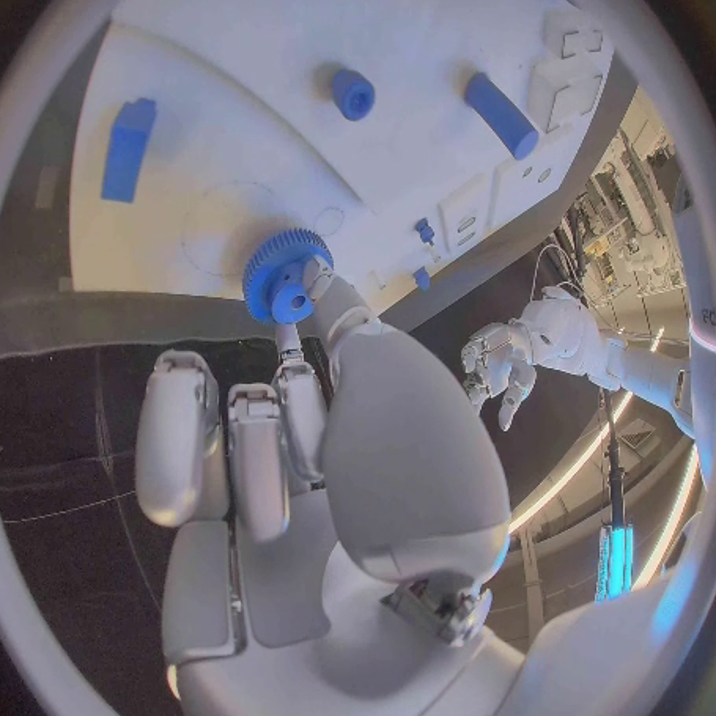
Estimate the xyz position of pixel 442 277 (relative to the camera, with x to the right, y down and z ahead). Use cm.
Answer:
(16.1, -12.1, 37.2)

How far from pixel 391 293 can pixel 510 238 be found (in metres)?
0.28

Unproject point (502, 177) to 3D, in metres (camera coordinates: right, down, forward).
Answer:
(0.139, -0.137, 0.148)

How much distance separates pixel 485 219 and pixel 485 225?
17 millimetres

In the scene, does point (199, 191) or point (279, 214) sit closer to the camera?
point (199, 191)

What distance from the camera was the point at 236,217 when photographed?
94mm

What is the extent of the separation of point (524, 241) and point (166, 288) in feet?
2.11

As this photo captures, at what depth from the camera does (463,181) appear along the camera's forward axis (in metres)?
0.15

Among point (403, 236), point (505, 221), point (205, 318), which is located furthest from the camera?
point (505, 221)

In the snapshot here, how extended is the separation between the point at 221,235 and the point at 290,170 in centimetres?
4.9

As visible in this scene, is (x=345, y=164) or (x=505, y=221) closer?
(x=345, y=164)

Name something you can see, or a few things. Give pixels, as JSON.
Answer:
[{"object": "small blue gear", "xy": [285, 277]}, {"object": "short round peg", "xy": [353, 93]}, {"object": "flat blue block", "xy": [128, 147]}, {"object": "longer rod", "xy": [499, 114]}]

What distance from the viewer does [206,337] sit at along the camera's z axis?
17.5 cm

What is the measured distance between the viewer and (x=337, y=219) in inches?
5.37

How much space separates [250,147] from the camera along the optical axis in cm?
6.8

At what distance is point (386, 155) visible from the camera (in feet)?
0.30

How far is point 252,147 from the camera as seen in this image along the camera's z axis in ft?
0.22

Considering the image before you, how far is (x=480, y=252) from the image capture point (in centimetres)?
34.1
